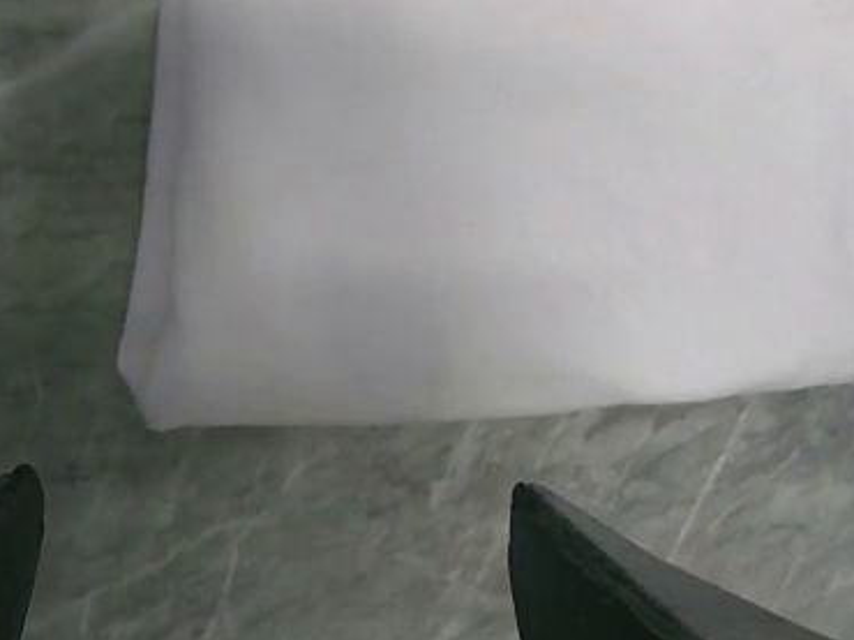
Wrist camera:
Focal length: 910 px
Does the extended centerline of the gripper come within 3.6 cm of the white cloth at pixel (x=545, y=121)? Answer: No.
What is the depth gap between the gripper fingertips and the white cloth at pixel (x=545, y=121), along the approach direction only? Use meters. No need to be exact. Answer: The white cloth at pixel (x=545, y=121) is 0.08 m ahead.
